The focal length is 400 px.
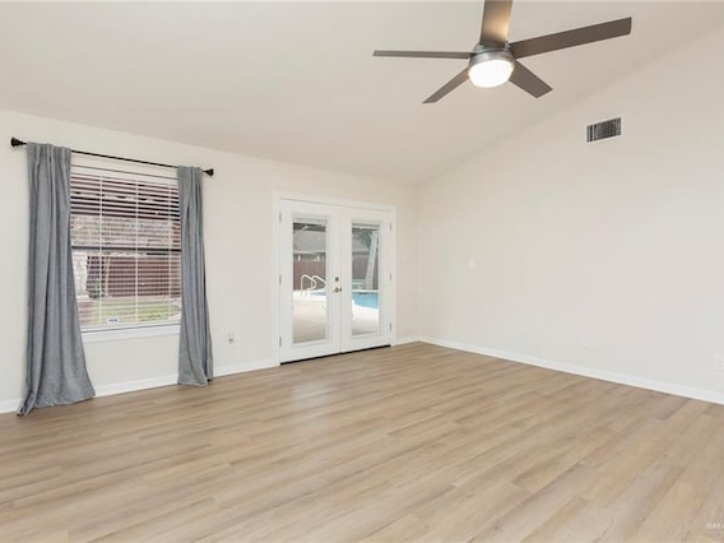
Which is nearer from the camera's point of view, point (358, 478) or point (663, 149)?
point (358, 478)

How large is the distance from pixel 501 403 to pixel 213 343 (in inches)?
124

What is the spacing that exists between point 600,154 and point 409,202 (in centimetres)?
284

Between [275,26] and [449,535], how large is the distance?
3.39 meters

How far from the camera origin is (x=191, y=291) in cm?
430

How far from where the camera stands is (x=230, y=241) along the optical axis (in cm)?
469

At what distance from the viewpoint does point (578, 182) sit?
15.2 feet

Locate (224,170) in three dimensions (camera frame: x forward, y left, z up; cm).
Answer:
(466, 158, 117)

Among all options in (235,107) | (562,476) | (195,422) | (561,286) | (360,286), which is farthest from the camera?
(360,286)

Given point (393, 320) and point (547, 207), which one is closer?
point (547, 207)

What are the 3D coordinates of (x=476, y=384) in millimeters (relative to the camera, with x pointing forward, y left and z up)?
(4227, -1219, -1204)

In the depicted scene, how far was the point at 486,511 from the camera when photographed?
6.73 feet

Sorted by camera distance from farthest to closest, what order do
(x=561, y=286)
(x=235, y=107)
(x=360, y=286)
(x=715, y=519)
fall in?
(x=360, y=286) > (x=561, y=286) > (x=235, y=107) > (x=715, y=519)

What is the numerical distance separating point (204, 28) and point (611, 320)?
473 centimetres

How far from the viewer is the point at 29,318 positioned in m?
3.54

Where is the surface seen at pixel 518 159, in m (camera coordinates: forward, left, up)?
(5.23, -2.07, 1.47)

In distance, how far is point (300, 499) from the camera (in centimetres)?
218

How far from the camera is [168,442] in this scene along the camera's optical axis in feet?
9.49

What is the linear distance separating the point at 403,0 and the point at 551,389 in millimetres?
3753

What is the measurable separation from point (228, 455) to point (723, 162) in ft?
16.0

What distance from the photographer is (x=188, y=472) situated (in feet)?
8.12

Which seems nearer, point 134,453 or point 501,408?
point 134,453

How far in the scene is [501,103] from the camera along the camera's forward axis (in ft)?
14.4
